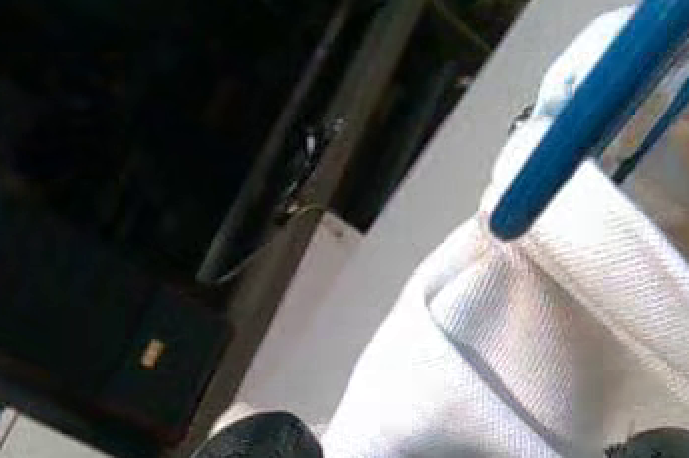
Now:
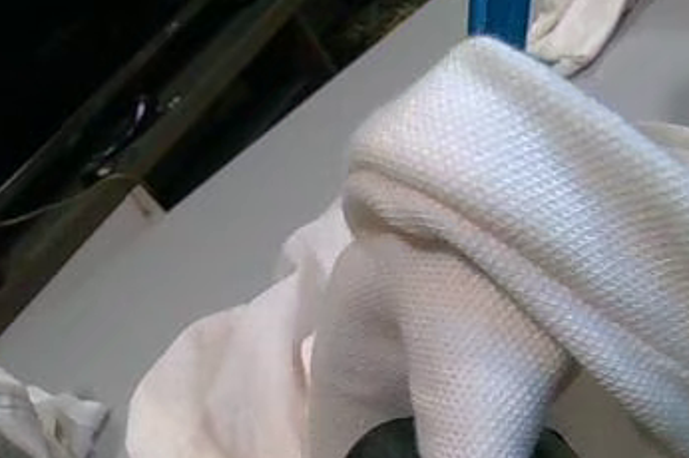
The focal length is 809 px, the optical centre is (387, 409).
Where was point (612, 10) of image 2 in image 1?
out of view
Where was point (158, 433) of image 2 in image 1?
hidden
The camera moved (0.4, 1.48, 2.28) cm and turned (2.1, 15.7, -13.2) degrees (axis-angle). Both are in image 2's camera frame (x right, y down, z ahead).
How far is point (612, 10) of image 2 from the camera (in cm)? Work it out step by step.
In image 1: out of view, so can't triangulate
Depth by eye ≈ 48.7 cm
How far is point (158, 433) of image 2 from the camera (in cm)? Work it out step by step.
In image 1: hidden, so can't triangulate
Depth by eye ≈ 35.2 cm
